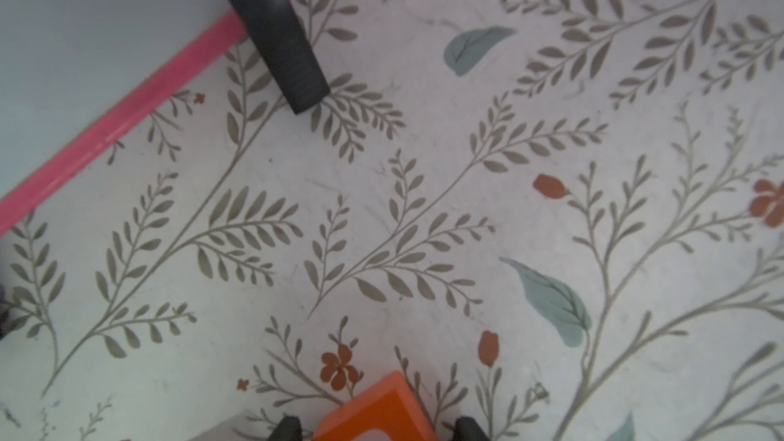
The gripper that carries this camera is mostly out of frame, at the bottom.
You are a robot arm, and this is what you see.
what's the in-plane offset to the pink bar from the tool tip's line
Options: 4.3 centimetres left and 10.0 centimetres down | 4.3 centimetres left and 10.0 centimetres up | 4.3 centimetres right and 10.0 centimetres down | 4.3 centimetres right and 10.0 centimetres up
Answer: 4.3 centimetres left and 10.0 centimetres up
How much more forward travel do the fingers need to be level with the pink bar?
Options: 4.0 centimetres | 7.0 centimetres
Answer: 4.0 centimetres
